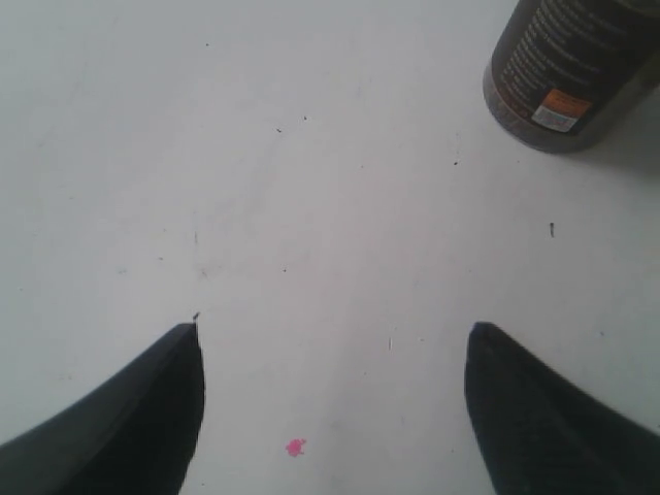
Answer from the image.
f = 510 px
<question>Guess how far the surface at (634, 56) is from the lens. Tell me briefly.</question>
<answer>Close to 0.192 meters.</answer>
<question>What's the depth of the surface at (329, 127) in this frame? Tell me briefly.</question>
<answer>Maybe 0.265 meters.</answer>
<question>Measure the surface at (136, 453) to the surface at (614, 210), straight line. Tell me briefly.</question>
<answer>It's about 0.248 meters.</answer>
<question>Is it the case that the surface at (538, 143) lies farther from the camera than the surface at (136, 453)?</question>
<answer>Yes</answer>
